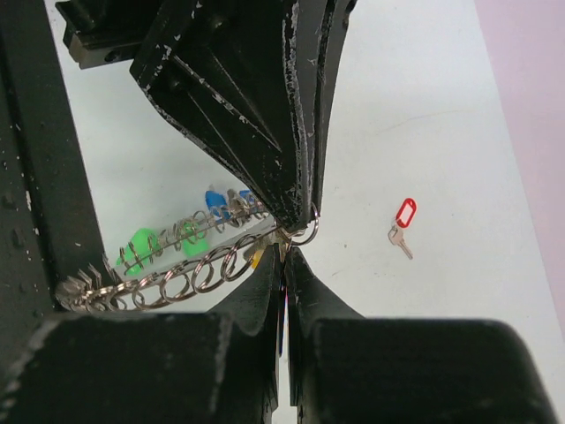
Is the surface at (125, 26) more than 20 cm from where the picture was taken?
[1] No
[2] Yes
1
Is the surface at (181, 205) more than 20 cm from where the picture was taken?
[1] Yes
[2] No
1
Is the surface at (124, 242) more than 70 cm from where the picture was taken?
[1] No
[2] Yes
1
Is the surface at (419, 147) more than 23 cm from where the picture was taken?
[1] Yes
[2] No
1
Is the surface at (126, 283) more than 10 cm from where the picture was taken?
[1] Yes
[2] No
1
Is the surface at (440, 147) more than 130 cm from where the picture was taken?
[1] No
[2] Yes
1
